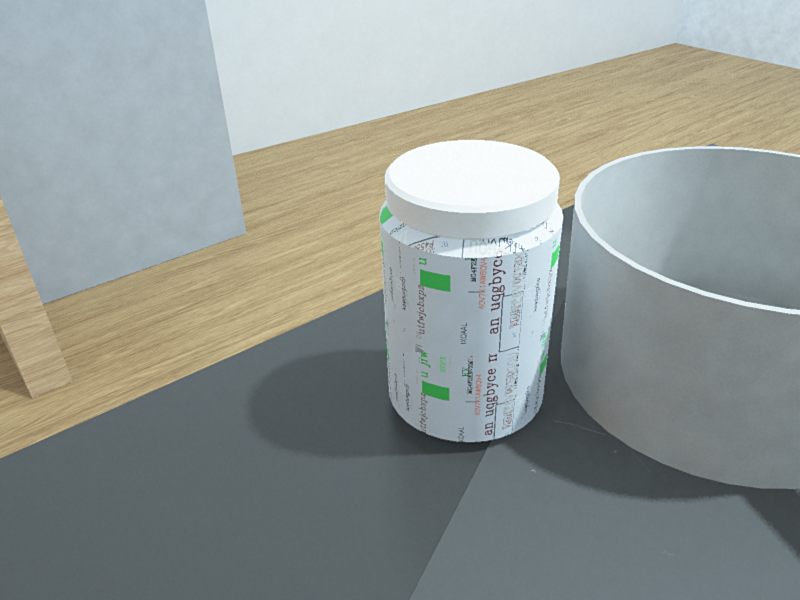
depth to the surface at (407, 513) - 299 mm.
nearest to cam (the surface at (439, 46)|the jar seen at (469, 285)) - The jar seen at (469, 285).
more distant: the surface at (509, 181) or the surface at (446, 132) - The surface at (446, 132).
sensor-to-surface at (789, 401) distance - 273 mm.
measured depth of the surface at (135, 223) - 1961 mm.
